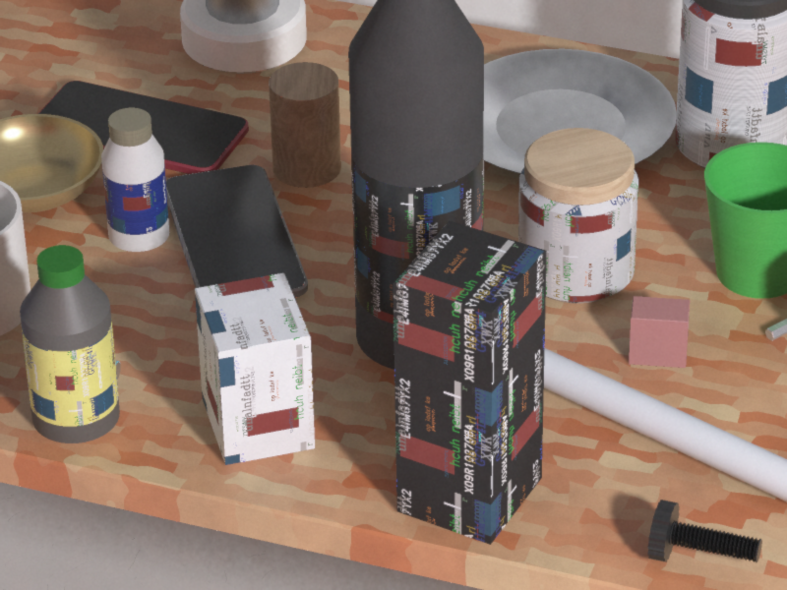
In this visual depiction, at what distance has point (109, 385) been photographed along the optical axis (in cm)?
197.0

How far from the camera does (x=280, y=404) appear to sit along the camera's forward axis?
1940mm

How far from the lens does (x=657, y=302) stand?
2.026 meters

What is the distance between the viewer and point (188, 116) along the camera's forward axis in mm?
2271

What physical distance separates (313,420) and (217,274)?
0.197 m

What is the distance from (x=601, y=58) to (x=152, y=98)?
0.349 meters

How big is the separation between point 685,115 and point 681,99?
0.039 feet

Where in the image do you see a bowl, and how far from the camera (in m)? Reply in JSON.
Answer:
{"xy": [47, 159], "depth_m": 2.232}

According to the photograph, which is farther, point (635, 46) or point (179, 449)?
point (635, 46)

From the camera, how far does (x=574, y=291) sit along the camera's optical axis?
2.079 meters

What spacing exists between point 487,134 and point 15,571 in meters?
0.798

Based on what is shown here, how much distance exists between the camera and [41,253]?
1.927 metres

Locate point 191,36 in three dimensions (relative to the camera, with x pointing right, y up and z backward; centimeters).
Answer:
(-15.8, 20.2, -233.0)

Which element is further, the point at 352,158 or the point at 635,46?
the point at 635,46

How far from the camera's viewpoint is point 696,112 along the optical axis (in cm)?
219.0

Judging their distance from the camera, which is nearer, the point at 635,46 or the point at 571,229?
the point at 571,229

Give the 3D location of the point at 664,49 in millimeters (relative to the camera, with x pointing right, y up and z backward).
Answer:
(227, 205, -2489)

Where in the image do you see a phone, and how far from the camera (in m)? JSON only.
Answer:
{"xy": [232, 227], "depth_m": 2.156}

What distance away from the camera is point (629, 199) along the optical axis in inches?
80.80
